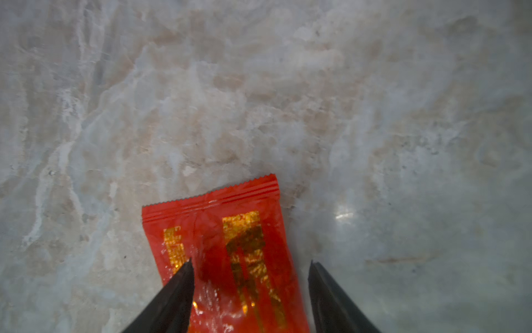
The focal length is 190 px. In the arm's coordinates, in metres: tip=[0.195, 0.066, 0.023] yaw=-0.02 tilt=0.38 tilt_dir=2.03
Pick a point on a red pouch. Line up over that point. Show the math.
Red pouch: at (222, 228)
Spot straight below the gripper: (249, 273)
Error right in the image ≈ -0.014 m
Error up in the image ≈ 0.021 m
Image right, in the arm's axes = (cos(yaw), sin(yaw)) = (cos(-0.02), sin(-0.02)) = (1.000, -0.020)
Image up, in the arm's axes = (-sin(yaw), cos(yaw)) = (0.020, 1.000)
Move = error right × image right + error up × image up = -0.014 × (1.000, -0.020) + 0.021 × (0.020, 1.000) = (-0.014, 0.021) m
Goal = tip + move = (0.195, 0.066) + (-0.014, 0.021) = (0.181, 0.087) m
Distance to move = √((-0.014)² + 0.021²) = 0.025 m
Lined up before moving (within 0.02 m)? 0.025 ≥ 0.02, so no
